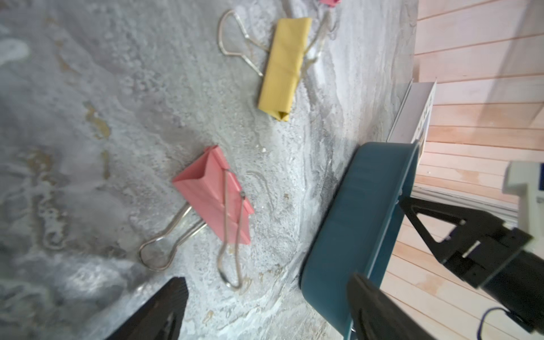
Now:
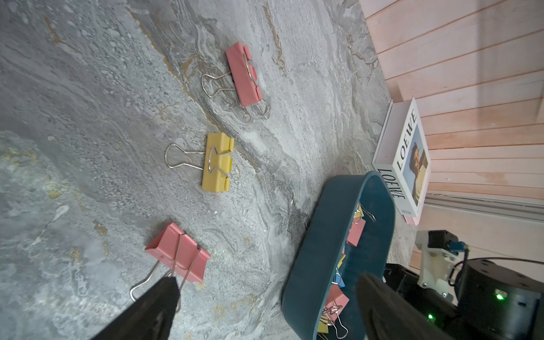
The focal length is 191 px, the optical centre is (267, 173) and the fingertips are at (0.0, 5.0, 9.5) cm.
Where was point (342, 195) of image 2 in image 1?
[385, 163]
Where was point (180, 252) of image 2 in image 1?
[228, 195]
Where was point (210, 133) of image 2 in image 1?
[282, 19]
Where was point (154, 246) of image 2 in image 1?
[196, 176]
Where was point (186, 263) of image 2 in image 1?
[234, 215]
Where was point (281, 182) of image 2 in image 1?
[327, 133]
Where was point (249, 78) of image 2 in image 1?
out of view
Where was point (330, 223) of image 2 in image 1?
[371, 193]
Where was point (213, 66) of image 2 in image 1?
out of view
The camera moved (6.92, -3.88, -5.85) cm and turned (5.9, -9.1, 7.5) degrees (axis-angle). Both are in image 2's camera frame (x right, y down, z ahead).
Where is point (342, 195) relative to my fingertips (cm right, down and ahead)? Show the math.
In image 1: (385, 163)
Lens distortion: small
Corrected for the turn = (385, 163) rotated by (-5.9, 9.1, -7.5) degrees = (430, 163)
Disparity in x = 430 − 342 = 88 px
Pixels from centre = 430 − 267 = 163 px
Depth = (focal length × move right − pixels from centre × move ahead) / disparity = (191 × 6.92 − 163 × (-5.85)) / 88 = (1321.72 − (-953.55)) / 88 = 2275.27 / 88 = 25.9 cm
Right of the camera ≈ 10.2 cm
Down from the camera ≈ 2.7 cm
From the fingertips = (right, down, depth) − fingertips = (10.2, 2.7, 25.9) − (0.0, 5.0, 9.5) = (10.2, -2.3, 16.4) cm
If I closed now, would that point be between the fingertips? no
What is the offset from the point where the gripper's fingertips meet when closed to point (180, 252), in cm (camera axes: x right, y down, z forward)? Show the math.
In image 1: (228, 195)
Lens distortion: small
Corrected for the turn = (228, 195) rotated by (-5.9, 9.1, -7.5) degrees = (263, 218)
Disparity in x = 263 − 180 = 83 px
Pixels from centre = 263 − 267 = -4 px
Depth = (focal length × move right − pixels from centre × move ahead) / disparity = (191 × 6.92 − (-4) × (-5.85)) / 83 = (1321.72 − 23.4) / 83 = 1298.32 / 83 = 15.6 cm
Right of the camera ≈ -7.1 cm
Down from the camera ≈ 6.0 cm
From the fingertips = (right, down, depth) − fingertips = (-7.1, 6.0, 15.6) − (0.0, 5.0, 9.5) = (-7.1, 1.0, 6.1) cm
If I closed now, would that point be between the fingertips? no
